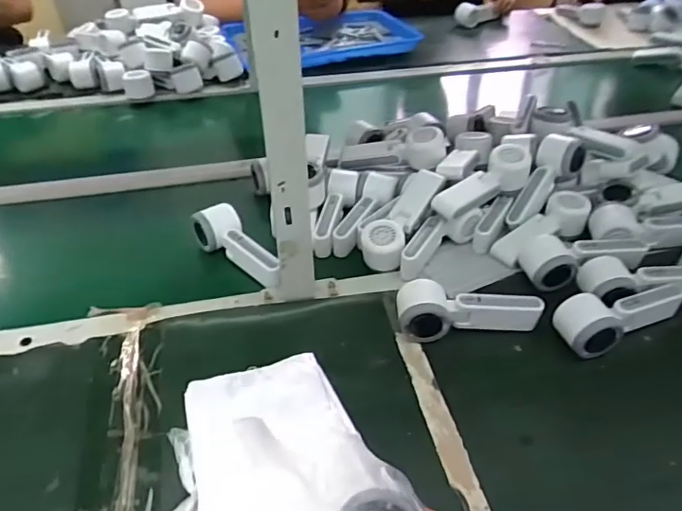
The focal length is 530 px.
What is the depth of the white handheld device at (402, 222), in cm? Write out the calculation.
Edge pixels: (425, 170), (371, 269)
True size ≈ 15.7 cm
Size in the image = √((425 - 371)² + (269 - 170)²) = 113 px
Distance = focal length × true size / size in the image = 530 × 15.7 / 113 = 73.6 cm
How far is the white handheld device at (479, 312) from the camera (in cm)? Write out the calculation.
Edge pixels: (396, 310), (544, 310)
True size ≈ 17.5 cm
Size in the image = 544 - 396 = 148 px
Distance = focal length × true size / size in the image = 530 × 17.5 / 148 = 62.7 cm
